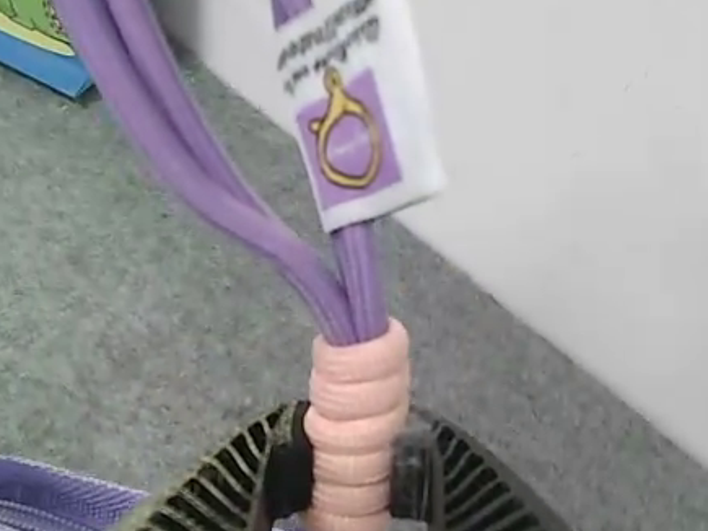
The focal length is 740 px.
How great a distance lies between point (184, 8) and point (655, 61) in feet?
1.061

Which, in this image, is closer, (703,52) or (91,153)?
(703,52)

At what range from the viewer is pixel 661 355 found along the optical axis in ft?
1.463

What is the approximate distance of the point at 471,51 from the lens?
0.414 metres

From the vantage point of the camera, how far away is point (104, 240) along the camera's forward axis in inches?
17.69

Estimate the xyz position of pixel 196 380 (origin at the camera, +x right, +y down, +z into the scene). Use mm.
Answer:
(-85, 62, 402)

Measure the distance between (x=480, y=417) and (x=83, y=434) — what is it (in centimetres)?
21.8

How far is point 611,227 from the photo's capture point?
1.379 ft

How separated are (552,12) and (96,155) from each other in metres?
0.294

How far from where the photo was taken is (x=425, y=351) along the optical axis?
0.458 m

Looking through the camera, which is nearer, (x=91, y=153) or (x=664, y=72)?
(x=664, y=72)

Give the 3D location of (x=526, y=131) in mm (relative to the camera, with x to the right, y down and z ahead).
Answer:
(98, -77, 421)

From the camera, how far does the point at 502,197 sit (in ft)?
1.499

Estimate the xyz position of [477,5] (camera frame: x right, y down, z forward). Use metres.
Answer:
(0.066, -0.138, 0.397)

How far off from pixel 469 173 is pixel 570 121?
7.9 centimetres

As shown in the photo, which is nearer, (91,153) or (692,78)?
(692,78)

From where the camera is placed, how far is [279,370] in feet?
1.360

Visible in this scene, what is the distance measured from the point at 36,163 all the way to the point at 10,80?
0.241 feet

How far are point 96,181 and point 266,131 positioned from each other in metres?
0.128

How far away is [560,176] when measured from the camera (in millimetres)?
423

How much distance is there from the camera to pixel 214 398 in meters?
0.396
